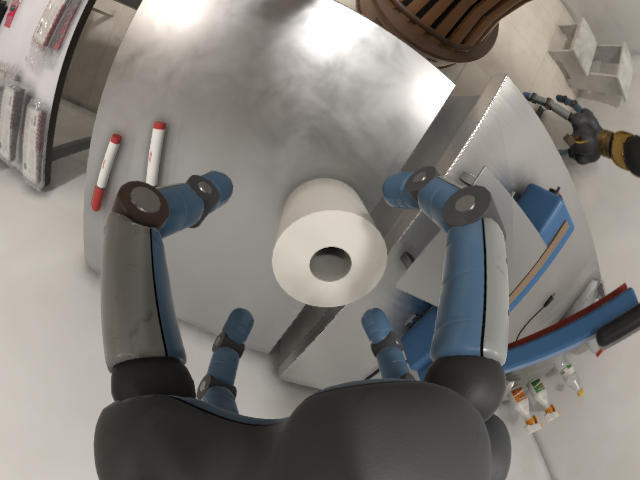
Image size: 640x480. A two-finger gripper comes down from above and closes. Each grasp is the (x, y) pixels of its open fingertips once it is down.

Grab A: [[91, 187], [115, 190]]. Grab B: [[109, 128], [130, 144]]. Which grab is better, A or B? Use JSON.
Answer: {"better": "A", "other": "off_balance"}

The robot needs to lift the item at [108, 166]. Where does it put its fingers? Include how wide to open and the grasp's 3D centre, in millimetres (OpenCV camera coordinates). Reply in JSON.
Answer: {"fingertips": [[97, 166], [117, 182]], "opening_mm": 52, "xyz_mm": [-324, -100, 267]}

